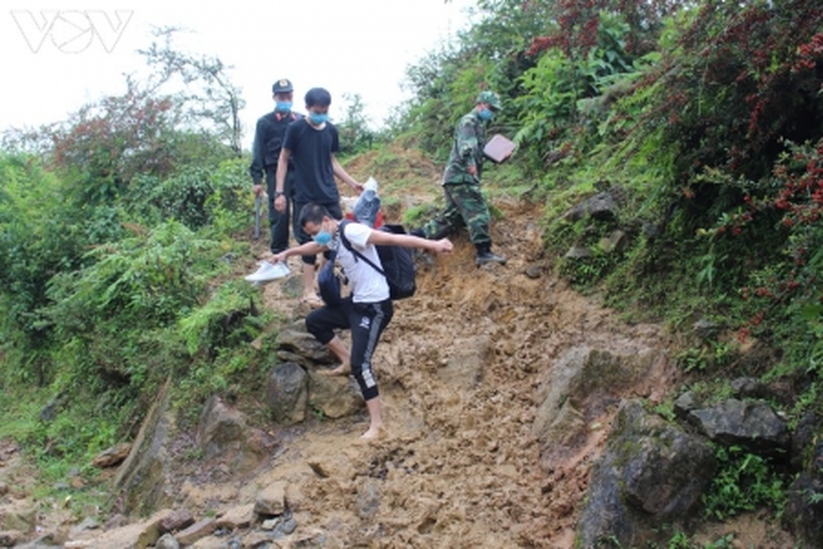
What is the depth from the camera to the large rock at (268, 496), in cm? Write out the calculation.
Opposite edges: (274, 481), (274, 516)
True size parallel to the image plane: about 25.9 cm
Size in pixels = 516 - 481 = 35 px
Focal length: about 770 px
Depth = focal length * true size / size in pixels = 770 * 25.9 / 35 = 569.8 cm
